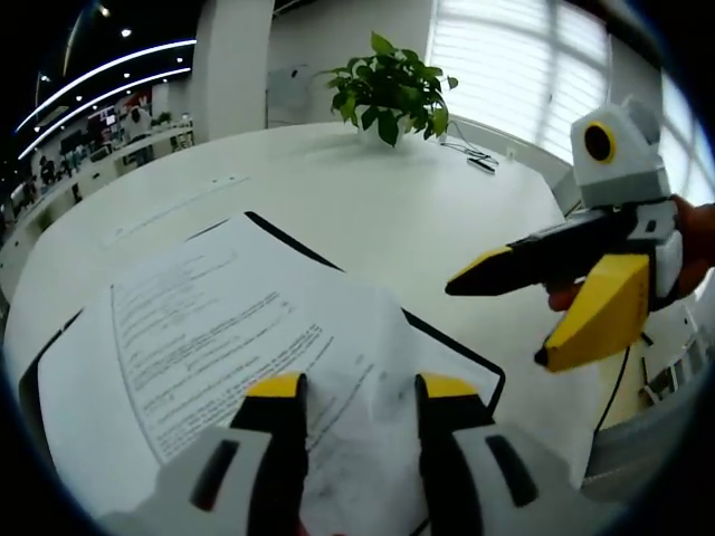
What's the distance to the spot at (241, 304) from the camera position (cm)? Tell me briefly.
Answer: Around 15.5 centimeters.
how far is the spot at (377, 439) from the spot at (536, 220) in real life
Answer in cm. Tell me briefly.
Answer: 50.6 centimeters or so.
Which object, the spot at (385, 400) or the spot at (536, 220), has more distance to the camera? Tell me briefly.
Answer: That would be the spot at (536, 220).
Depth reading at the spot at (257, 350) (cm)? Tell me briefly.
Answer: Depth: 12.9 centimeters.
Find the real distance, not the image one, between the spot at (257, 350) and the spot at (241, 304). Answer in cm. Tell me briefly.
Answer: Close to 4.2 centimeters.
